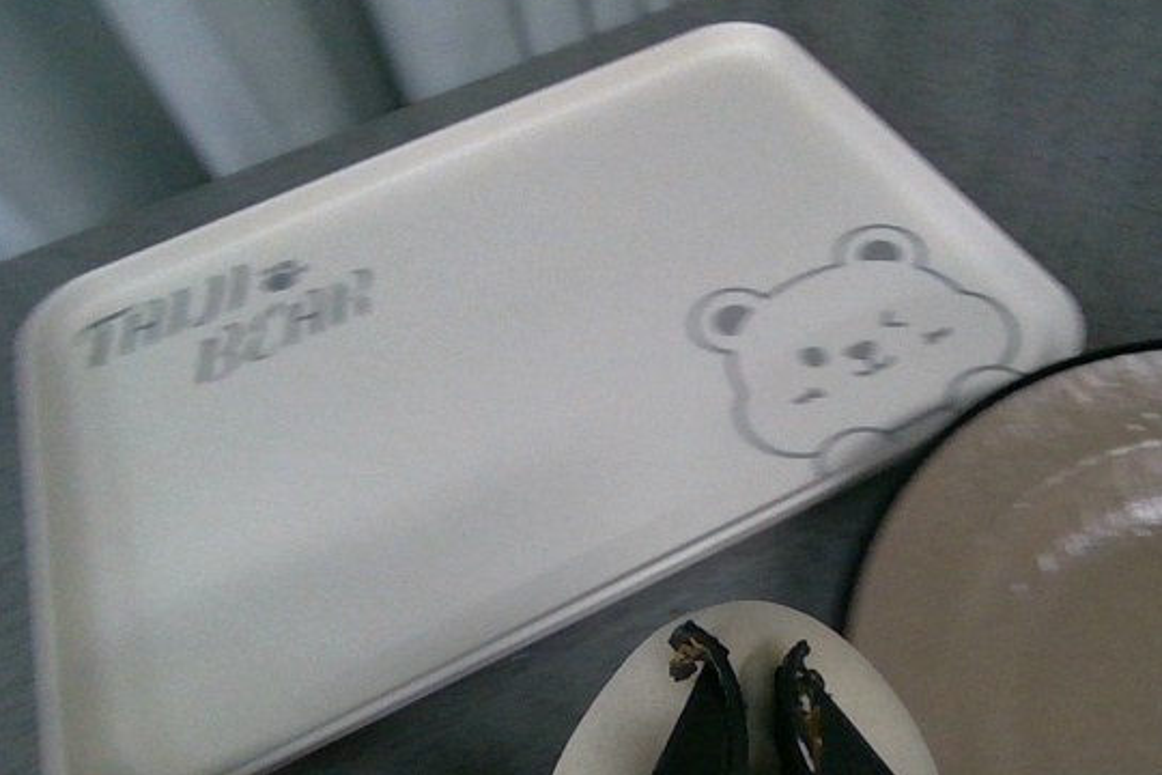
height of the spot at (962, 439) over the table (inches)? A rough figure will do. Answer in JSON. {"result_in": 2}
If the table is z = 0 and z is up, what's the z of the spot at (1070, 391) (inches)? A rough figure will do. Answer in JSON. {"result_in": 2}
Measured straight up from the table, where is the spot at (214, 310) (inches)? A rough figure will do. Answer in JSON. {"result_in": 0}
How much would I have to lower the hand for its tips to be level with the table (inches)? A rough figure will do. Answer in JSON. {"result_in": 6}
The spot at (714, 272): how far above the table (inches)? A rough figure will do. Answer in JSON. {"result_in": 0}
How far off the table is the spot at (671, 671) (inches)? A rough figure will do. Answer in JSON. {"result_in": 6}
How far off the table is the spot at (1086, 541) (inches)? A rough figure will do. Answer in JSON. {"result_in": 1}
